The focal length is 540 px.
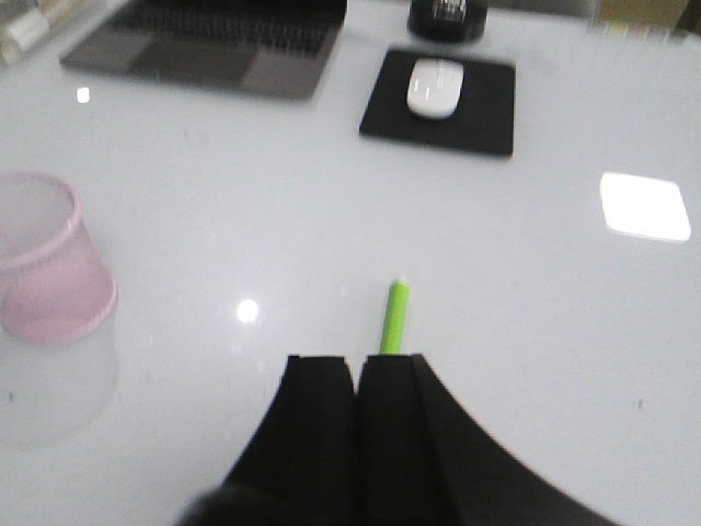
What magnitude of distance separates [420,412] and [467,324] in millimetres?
325

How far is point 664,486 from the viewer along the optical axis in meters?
0.34

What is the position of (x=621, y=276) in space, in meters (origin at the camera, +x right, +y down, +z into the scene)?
(0.225, 0.022, 0.446)

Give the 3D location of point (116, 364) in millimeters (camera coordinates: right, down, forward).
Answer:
(-161, 80, 381)

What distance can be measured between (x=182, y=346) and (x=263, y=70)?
33.4 cm

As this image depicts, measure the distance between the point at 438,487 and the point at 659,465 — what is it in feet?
1.15

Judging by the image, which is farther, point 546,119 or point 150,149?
point 546,119

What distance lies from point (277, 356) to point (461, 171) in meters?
0.25

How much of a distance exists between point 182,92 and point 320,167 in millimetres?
182

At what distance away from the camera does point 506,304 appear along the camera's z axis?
42.5 cm

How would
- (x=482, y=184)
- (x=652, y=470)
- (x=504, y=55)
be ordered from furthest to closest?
(x=504, y=55)
(x=482, y=184)
(x=652, y=470)

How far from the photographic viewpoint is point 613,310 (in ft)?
1.40

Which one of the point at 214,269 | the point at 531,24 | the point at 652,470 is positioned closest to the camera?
the point at 652,470

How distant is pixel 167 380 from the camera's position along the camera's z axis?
37.5 centimetres

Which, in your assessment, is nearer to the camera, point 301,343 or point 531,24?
point 301,343

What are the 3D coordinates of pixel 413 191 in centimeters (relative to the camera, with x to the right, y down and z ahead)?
(6.2, -5.5, 49.8)

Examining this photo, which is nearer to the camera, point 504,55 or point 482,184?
point 482,184

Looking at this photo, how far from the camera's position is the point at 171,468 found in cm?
34.0

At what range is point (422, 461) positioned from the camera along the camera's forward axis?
8.5cm

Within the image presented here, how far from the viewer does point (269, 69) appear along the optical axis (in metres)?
0.59

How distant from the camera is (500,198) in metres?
0.49

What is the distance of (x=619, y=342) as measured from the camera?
0.41m
